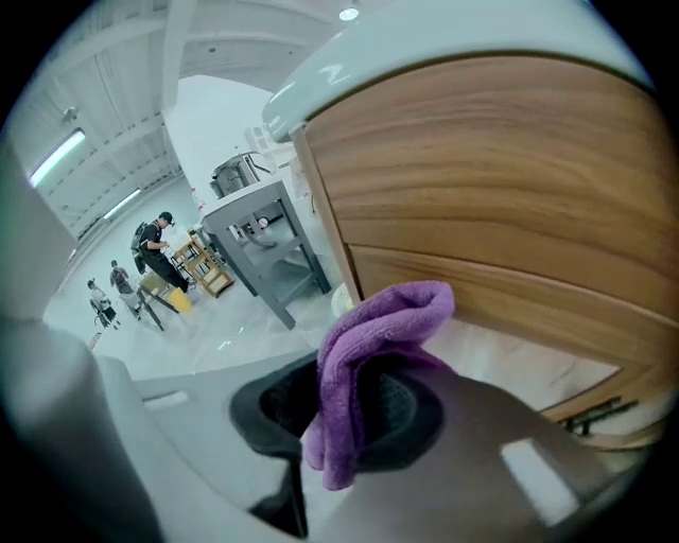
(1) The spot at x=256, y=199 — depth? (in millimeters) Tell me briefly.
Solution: It's about 646 mm away.
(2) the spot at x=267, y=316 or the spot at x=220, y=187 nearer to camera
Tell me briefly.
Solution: It looks like the spot at x=267, y=316 is nearer.
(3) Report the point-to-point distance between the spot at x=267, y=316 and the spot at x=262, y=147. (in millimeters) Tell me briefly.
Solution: 3733 mm or so.
